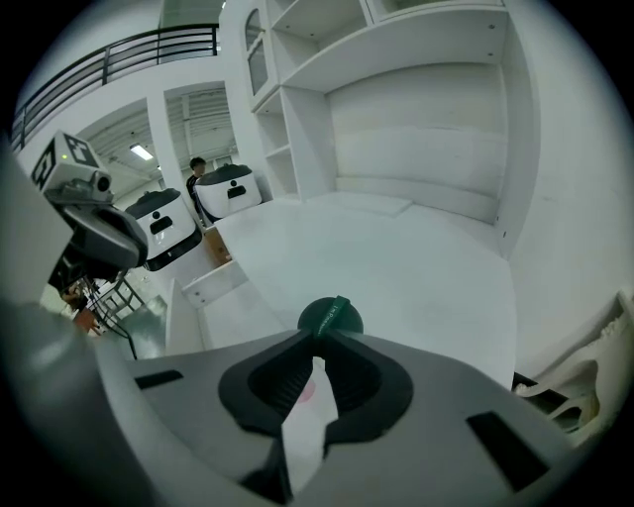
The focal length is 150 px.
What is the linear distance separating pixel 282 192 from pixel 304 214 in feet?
1.436

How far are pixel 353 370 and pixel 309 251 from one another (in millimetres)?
250

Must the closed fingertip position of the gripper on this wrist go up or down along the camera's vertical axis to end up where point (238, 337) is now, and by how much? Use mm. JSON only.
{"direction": "down", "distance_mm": 137}

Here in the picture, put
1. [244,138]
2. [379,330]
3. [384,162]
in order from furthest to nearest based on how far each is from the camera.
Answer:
[244,138], [384,162], [379,330]

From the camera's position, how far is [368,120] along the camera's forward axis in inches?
18.24

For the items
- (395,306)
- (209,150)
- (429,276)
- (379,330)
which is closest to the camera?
(379,330)

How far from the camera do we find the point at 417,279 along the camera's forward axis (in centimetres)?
20.3

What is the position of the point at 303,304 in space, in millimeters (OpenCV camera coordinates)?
(-20, 68, 197)

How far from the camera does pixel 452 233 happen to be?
0.298 m

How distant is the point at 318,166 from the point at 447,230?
57.1 cm

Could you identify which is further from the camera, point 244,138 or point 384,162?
point 244,138

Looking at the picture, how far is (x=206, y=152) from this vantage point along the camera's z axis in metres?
3.376

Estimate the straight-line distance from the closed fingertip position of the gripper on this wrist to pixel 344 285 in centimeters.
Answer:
11.9

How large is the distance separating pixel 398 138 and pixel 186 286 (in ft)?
2.776

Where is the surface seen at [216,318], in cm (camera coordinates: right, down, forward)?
(-27.4, 17.2, 33.8)

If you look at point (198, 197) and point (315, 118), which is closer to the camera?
point (315, 118)

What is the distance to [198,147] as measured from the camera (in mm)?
3028

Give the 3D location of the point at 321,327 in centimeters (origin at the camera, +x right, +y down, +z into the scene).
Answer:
(0.2, 5.8, 11.1)

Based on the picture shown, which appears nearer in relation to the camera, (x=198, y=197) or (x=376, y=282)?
(x=376, y=282)

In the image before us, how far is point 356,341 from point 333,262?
0.605 feet

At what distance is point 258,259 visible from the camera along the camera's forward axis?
307 millimetres

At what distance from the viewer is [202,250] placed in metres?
1.044

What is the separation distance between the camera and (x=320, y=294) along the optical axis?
208mm

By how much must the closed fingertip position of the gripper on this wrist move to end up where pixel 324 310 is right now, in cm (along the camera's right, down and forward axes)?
(1.2, -0.6, 1.4)

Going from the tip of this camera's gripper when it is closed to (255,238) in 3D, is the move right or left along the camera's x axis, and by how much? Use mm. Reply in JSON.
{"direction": "left", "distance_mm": 174}

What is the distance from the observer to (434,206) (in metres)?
0.439

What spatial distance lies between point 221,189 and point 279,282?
1225 mm
